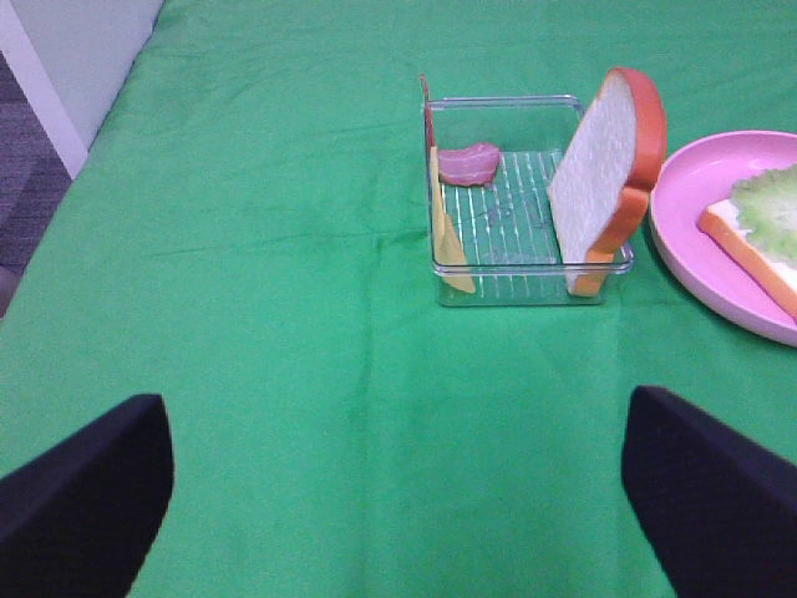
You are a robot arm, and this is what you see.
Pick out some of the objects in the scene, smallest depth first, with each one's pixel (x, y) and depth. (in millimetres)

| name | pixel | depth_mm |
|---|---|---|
| bread slice | [599, 191] | 406 |
| green lettuce | [766, 203] | 458 |
| bread slice | [719, 219] | 462 |
| pink plate | [702, 172] | 512 |
| pink toy food | [473, 165] | 533 |

